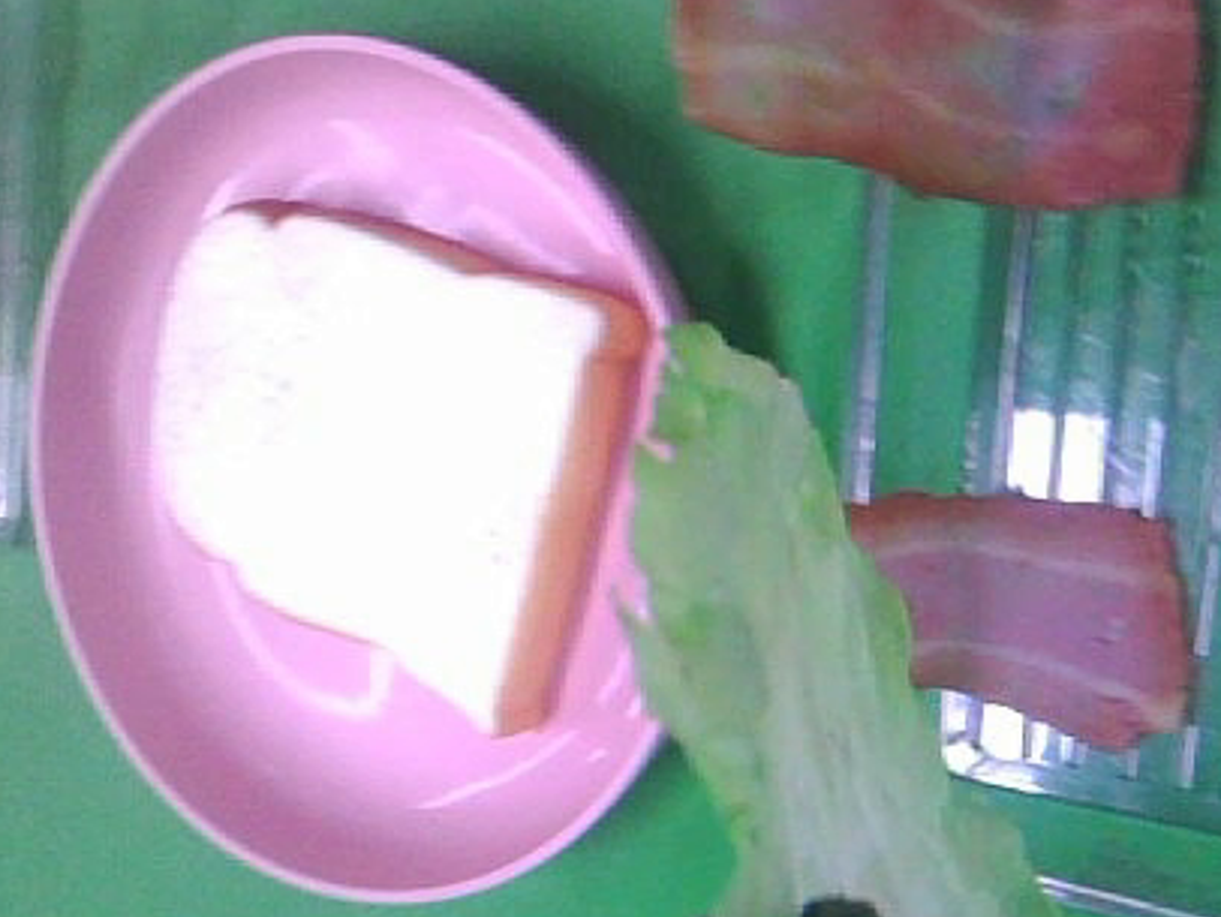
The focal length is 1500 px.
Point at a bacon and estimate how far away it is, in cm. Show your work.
Position in the image: (1045, 602)
Opposite edges: (1017, 708), (1023, 497)
Apparent span = sqrt((1023 - 1017)**2 + (708 - 497)**2) = 211 px
Real span ~ 4.5 cm
Depth = focal length * real span / apparent span = 1500 * 4.5 / 211 = 32.0 cm
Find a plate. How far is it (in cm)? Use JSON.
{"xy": [284, 732], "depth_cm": 41.3}
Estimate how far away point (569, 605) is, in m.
0.357
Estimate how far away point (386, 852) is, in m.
0.385
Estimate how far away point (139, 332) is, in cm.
40.8
